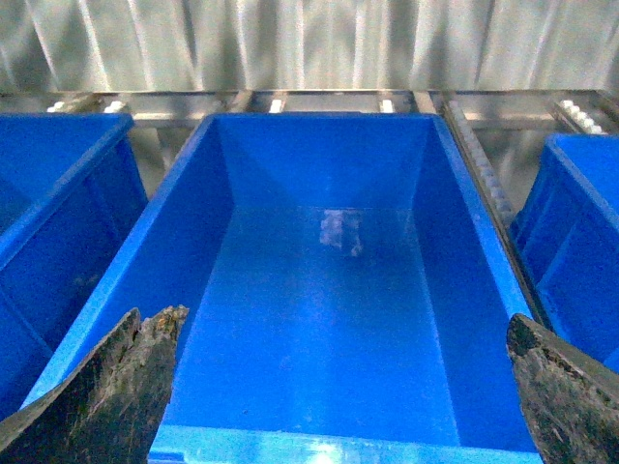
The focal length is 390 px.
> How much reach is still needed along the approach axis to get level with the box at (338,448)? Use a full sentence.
Counting only the direction the gripper points, the box at (338,448) is ahead of the jaw tips by 5.5 centimetres.
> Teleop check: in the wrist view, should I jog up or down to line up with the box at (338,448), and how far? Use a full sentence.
In the tool frame, the up-or-down offset from the tool line to the box at (338,448) is 14.7 centimetres down.
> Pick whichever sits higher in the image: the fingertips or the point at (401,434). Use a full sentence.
In the image, the fingertips appear higher than the point at (401,434).
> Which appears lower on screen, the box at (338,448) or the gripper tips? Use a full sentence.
In the picture, the box at (338,448) appears lower than the gripper tips.
